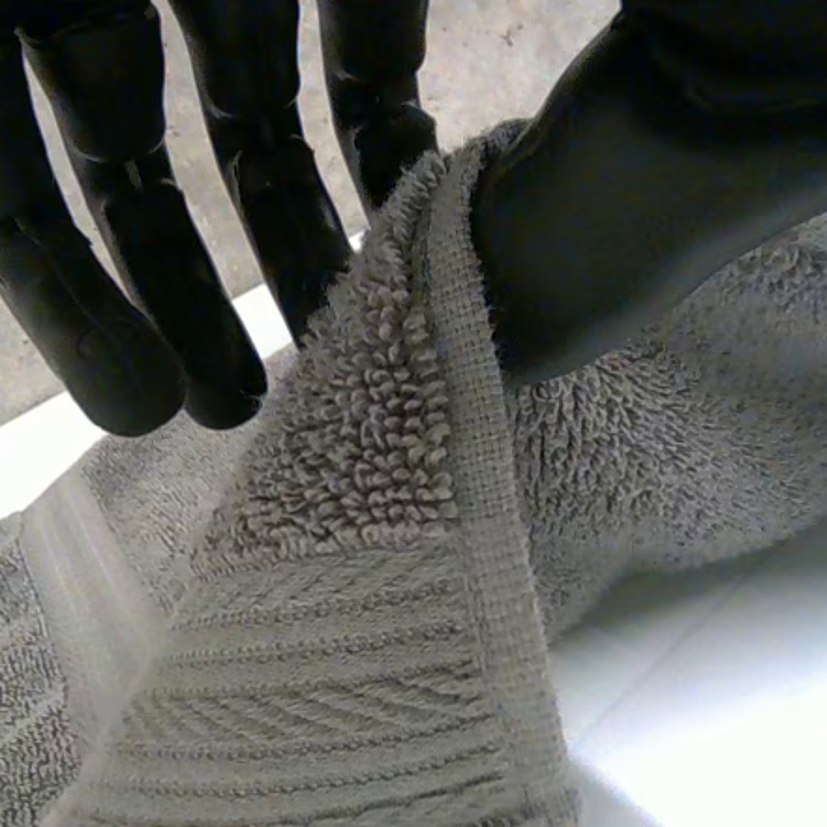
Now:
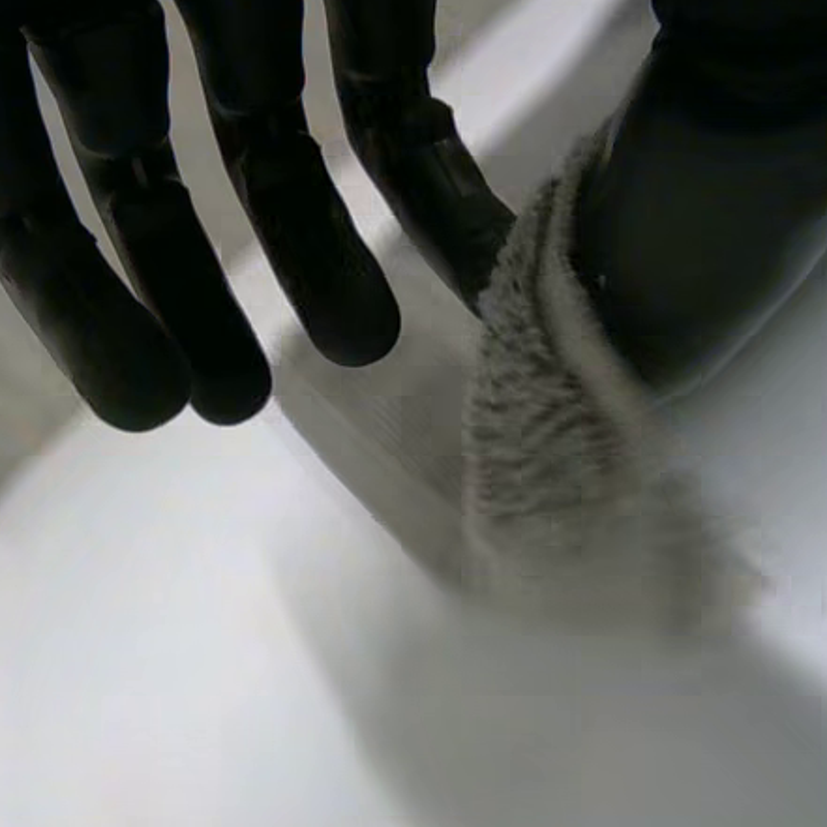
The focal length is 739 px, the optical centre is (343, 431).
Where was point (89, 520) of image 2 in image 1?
out of view
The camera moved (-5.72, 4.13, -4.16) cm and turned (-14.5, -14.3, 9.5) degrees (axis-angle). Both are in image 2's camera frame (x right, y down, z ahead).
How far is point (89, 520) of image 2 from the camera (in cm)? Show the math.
In image 1: out of view, so can't triangulate
Depth: about 50.8 cm
